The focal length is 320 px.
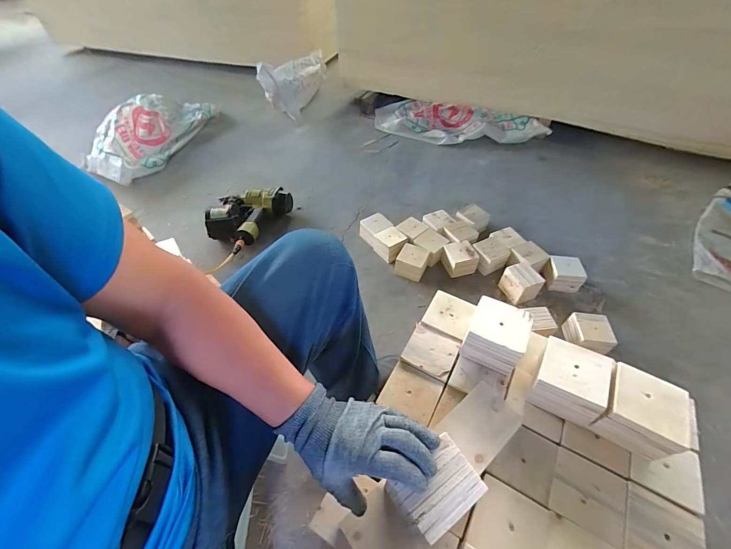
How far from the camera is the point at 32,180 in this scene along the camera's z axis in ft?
0.665

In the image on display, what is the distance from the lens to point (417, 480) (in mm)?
355

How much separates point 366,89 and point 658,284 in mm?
1960

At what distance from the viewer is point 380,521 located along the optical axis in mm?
425

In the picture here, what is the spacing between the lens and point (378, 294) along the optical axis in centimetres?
104.0

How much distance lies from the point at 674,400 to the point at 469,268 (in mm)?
667

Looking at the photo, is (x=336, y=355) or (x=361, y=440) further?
(x=336, y=355)

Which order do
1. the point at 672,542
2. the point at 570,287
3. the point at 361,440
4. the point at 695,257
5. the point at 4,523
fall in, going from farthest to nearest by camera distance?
1. the point at 695,257
2. the point at 570,287
3. the point at 672,542
4. the point at 361,440
5. the point at 4,523

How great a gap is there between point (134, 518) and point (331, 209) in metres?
1.297

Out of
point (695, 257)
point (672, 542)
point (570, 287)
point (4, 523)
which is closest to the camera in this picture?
point (4, 523)

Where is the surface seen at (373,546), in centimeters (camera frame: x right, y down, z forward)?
(0.9, 34.1, 40.7)

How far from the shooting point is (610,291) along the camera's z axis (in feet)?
3.608

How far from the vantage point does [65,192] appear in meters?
0.228

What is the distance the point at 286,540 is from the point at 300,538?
2.6 cm

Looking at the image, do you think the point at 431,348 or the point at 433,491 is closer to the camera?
the point at 433,491

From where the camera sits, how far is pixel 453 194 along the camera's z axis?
1.485 meters

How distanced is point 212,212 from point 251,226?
0.452 ft

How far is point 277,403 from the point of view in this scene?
385mm

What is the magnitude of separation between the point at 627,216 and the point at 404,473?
1.538 m

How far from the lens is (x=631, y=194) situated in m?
1.482

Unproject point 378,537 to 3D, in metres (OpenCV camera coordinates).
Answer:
(0.017, 0.335, 0.414)

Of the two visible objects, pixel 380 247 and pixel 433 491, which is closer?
pixel 433 491

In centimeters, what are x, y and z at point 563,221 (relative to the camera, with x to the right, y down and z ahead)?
(80.1, -21.6, 131.4)
